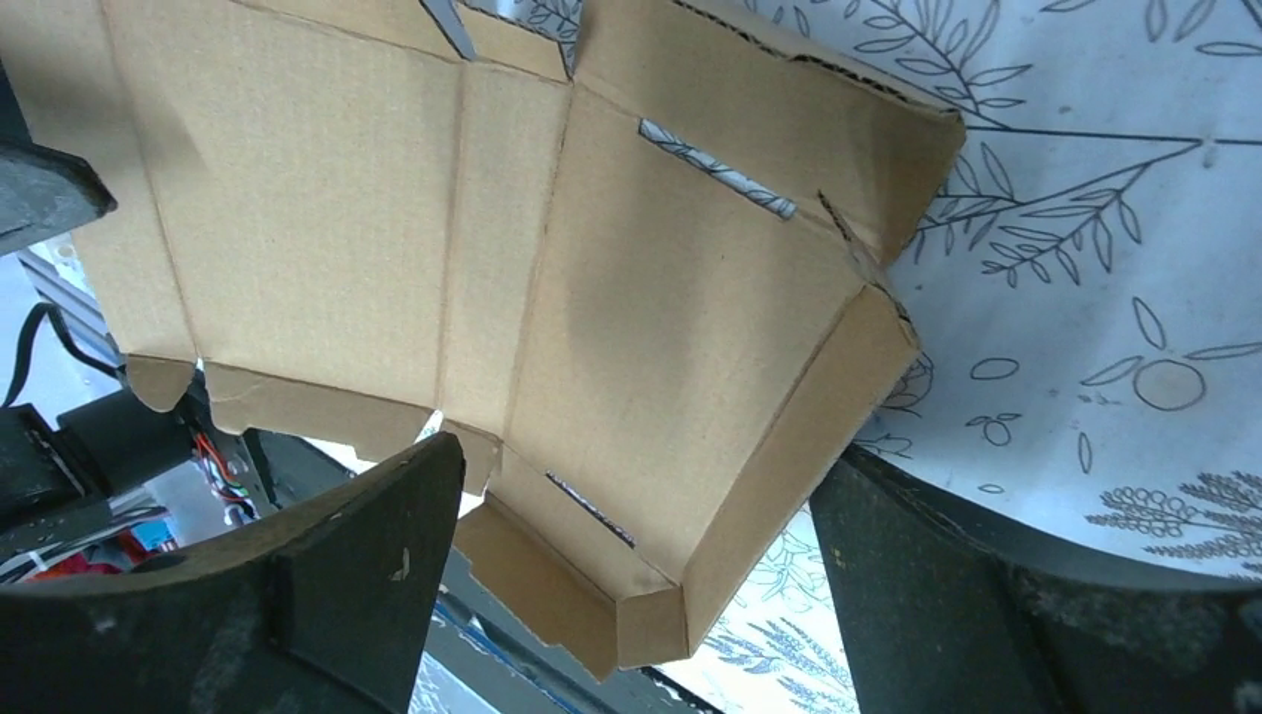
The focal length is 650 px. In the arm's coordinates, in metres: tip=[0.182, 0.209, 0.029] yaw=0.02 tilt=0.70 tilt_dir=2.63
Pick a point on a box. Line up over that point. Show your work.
Box: pixel (410, 237)
Going straight down, the gripper lands at: (685, 398)
Offset right in the picture ~ -0.081 m
Offset up in the picture ~ 0.032 m
Picture right, in the arm's axes = (cos(yaw), sin(yaw)) = (cos(0.02), sin(0.02)) = (1.000, 0.020)
Picture up, in the arm's axes = (-sin(yaw), cos(yaw)) = (-0.020, 1.000)
Move = offset right * picture right + offset up * picture up = -0.081 * (1.000, 0.020) + 0.032 * (-0.020, 1.000) = (-0.082, 0.030) m
Goal = tip + move = (0.182, 0.209) + (-0.082, 0.030) = (0.100, 0.239) m
Length of the move = sqrt((-0.082)**2 + 0.030**2) = 0.087 m
Lined up to begin with (within 0.02 m)? 0.087 >= 0.02, so no
